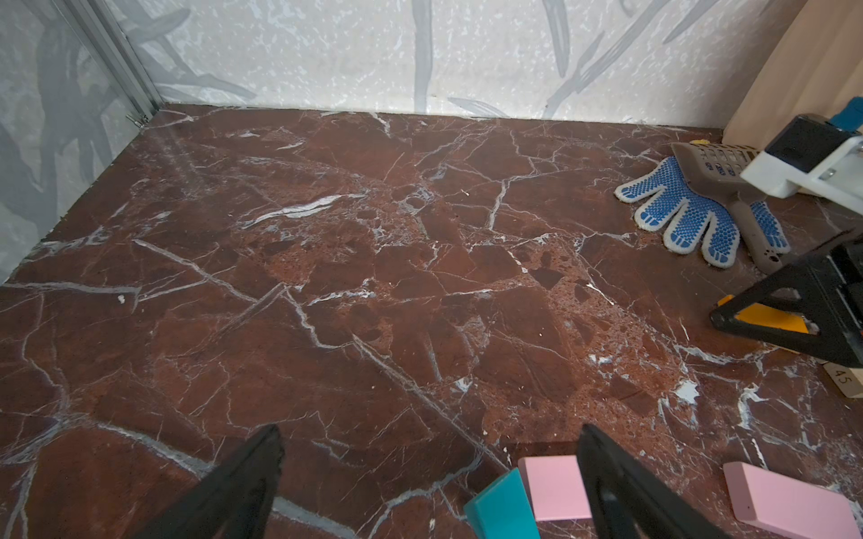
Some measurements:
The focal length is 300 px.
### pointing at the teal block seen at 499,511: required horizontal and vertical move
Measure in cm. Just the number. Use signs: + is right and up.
(+3.7, -8.8)

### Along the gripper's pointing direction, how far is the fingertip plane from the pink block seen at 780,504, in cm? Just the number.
3.8

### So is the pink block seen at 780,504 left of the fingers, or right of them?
right

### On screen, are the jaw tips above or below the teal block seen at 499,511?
above

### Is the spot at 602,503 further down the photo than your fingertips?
yes

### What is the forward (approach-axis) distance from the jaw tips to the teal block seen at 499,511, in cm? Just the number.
2.5

